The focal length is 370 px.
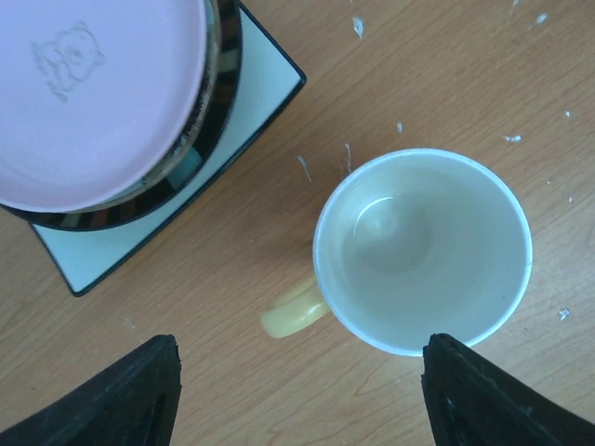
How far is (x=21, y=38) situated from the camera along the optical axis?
232 mm

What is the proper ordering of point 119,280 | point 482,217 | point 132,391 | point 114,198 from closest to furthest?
point 132,391
point 482,217
point 114,198
point 119,280

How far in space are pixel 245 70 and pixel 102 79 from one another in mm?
91

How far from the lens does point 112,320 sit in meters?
0.276

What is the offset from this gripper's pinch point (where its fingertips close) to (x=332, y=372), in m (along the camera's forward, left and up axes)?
(0.155, -0.025, -0.067)

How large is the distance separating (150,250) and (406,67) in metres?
0.218

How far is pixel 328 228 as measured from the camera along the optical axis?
152 mm

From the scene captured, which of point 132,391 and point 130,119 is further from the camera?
point 130,119

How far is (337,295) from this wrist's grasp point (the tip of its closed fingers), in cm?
6.1

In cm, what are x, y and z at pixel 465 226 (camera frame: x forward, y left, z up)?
(17.5, -8.3, -0.1)

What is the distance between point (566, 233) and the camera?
0.222 meters

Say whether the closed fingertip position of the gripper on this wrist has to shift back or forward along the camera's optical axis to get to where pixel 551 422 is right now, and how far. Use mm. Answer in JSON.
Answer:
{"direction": "back", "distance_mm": 42}

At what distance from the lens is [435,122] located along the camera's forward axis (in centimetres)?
23.1

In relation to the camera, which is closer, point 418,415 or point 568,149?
point 568,149

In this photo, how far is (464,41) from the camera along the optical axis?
22.5cm

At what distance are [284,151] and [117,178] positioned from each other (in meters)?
0.106

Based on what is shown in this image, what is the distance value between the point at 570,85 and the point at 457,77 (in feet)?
0.213

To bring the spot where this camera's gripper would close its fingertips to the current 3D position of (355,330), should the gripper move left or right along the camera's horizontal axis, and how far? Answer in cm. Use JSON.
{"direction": "right", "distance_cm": 2.3}

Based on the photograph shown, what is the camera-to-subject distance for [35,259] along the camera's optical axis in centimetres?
28.4

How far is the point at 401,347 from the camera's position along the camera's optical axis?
142 mm

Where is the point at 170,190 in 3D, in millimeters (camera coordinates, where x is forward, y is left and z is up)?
(223, 76, 20)

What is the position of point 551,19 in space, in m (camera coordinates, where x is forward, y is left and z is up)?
(0.217, -0.155, 0.123)

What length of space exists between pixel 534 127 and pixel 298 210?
0.155 meters

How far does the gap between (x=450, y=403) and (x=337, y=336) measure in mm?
174

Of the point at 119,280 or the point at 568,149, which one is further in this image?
the point at 119,280

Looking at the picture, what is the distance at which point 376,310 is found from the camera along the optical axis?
0.575 feet

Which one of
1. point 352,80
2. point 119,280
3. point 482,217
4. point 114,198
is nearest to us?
point 482,217
